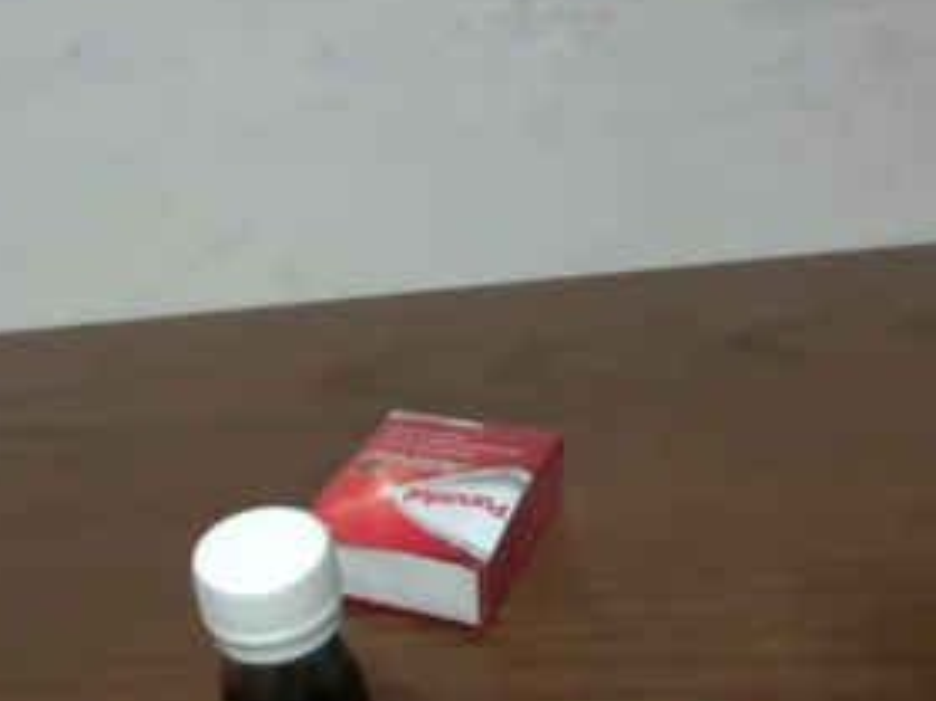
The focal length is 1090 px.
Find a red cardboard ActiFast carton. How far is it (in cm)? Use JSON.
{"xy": [437, 501], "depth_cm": 37.6}
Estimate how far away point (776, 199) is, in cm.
59.9
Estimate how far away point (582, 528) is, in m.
0.416
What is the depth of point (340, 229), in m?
0.591
